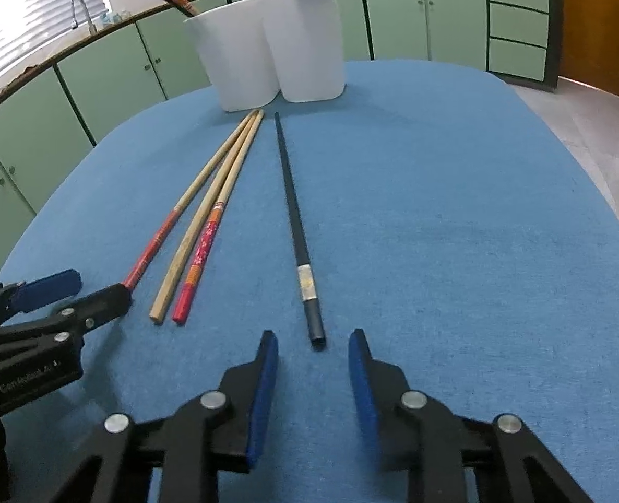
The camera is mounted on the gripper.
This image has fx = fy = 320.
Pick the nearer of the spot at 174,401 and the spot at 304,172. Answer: spot at 174,401
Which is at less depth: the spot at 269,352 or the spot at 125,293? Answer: spot at 269,352
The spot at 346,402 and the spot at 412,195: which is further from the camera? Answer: spot at 412,195
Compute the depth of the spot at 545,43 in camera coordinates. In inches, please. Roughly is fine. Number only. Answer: 46
